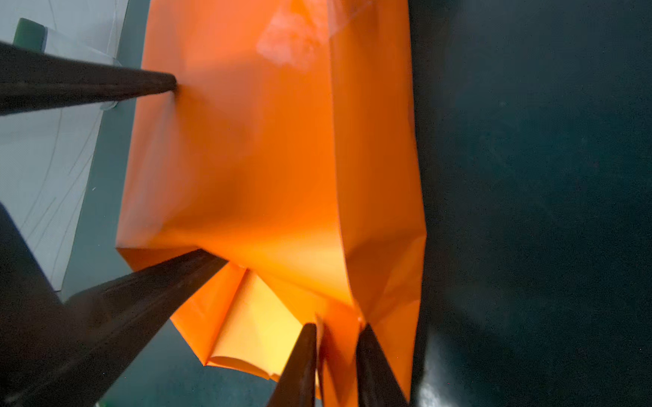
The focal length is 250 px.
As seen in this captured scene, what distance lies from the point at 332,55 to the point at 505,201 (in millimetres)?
86

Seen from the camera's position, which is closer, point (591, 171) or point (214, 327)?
point (591, 171)

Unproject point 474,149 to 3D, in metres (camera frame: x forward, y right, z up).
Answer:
(0.107, 0.065, 0.022)

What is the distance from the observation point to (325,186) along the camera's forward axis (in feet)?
0.20

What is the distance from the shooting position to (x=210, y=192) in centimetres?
8.4

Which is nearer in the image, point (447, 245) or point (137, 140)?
point (447, 245)

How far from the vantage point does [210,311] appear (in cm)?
17.1

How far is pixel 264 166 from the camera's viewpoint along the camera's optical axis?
0.07 metres

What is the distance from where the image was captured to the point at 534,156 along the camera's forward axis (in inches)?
3.73

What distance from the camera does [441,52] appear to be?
11.9 cm

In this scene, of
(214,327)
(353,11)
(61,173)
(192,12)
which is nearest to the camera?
(353,11)

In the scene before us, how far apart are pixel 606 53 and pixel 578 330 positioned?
9.2cm

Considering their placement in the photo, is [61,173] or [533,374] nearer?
[533,374]

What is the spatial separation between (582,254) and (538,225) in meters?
0.01

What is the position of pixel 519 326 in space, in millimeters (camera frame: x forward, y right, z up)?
(93, 72, -43)

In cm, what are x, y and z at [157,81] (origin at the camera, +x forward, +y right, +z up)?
(10.7, -7.1, 4.9)

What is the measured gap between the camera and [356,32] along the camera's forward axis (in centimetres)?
7.0

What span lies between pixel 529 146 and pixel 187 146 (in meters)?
0.13

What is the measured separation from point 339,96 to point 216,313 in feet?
0.54

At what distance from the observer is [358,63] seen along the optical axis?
69 millimetres

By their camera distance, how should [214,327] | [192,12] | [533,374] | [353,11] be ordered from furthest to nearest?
[214,327] > [192,12] > [533,374] > [353,11]

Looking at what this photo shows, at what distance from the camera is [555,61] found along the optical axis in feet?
0.31

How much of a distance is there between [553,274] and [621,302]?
0.68 inches
